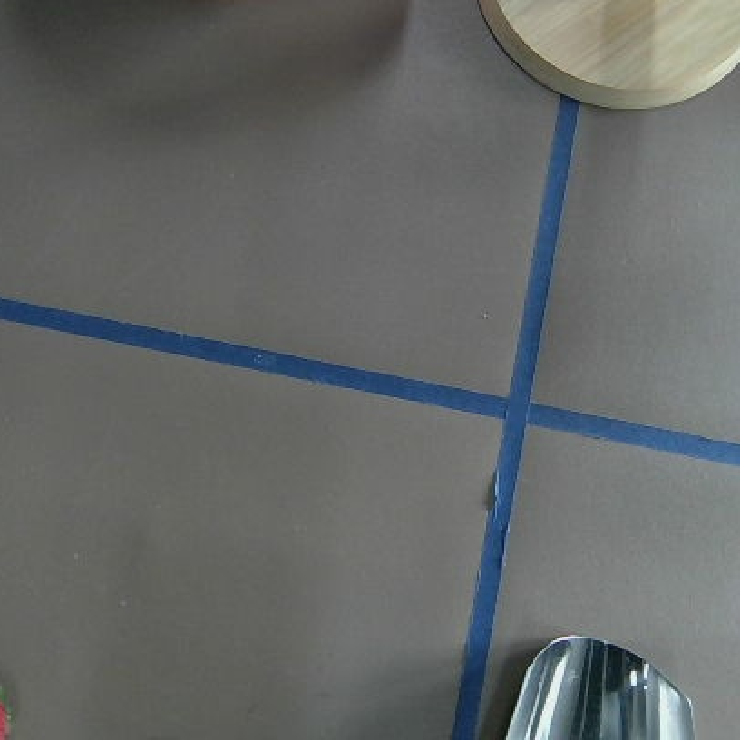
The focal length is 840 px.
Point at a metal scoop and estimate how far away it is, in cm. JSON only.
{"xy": [588, 690], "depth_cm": 35.9}
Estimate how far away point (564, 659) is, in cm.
36.5
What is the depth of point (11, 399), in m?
0.388
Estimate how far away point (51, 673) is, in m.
0.367
